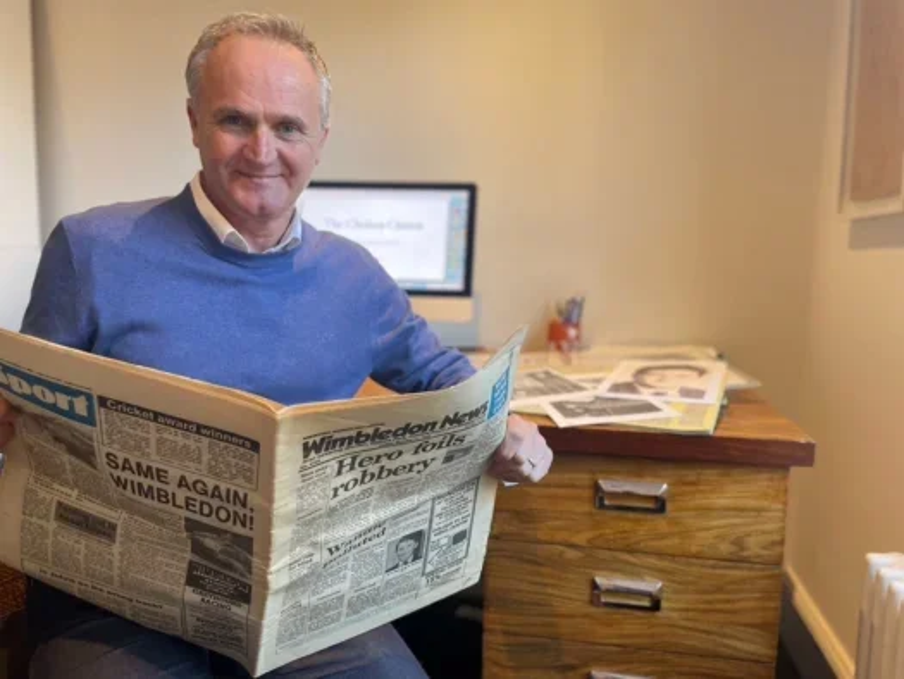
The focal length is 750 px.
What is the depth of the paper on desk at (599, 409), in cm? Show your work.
Endpoints: (546, 413), (663, 404)
Physical size ≈ 18.8 cm
Size in pixels = sqrt((663 - 546)^2 + (413 - 404)^2) = 117 px
Depth = focal length * physical size / size in pixels = 750 * 18.8 / 117 = 120.5 cm
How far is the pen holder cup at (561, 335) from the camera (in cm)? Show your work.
Endpoints: (546, 335), (580, 335)
Physical size ≈ 7.5 cm
Size in pixels = 580 - 546 = 34 px
Depth = focal length * physical size / size in pixels = 750 * 7.5 / 34 = 165.4 cm
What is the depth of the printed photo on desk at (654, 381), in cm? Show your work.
Endpoints: (600, 383), (725, 382)
Physical size ≈ 22.7 cm
Size in pixels = sqrt((725 - 600)^2 + (383 - 382)^2) = 125 px
Depth = focal length * physical size / size in pixels = 750 * 22.7 / 125 = 136.2 cm
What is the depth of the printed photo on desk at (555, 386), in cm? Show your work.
Endpoints: (510, 402), (590, 388)
Physical size ≈ 14.5 cm
Size in pixels = sqrt((590 - 510)^2 + (402 - 388)^2) = 81 px
Depth = focal length * physical size / size in pixels = 750 * 14.5 / 81 = 134.3 cm
